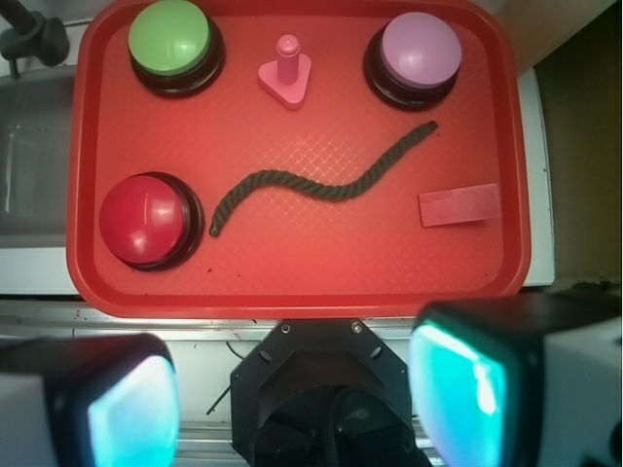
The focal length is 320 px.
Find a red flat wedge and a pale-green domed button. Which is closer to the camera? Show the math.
Red flat wedge: pixel (459, 204), depth ≈ 28.1 cm
Pale-green domed button: pixel (170, 39), depth ≈ 25.6 cm
Comparison: 25.6 < 28.1
Closer: pale-green domed button
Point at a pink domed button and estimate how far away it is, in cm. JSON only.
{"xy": [418, 49], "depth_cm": 26.4}
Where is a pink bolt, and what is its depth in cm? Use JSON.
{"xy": [285, 72], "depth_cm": 26.5}
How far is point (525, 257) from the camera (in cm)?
27.9
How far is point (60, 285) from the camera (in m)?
0.286
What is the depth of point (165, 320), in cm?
28.1
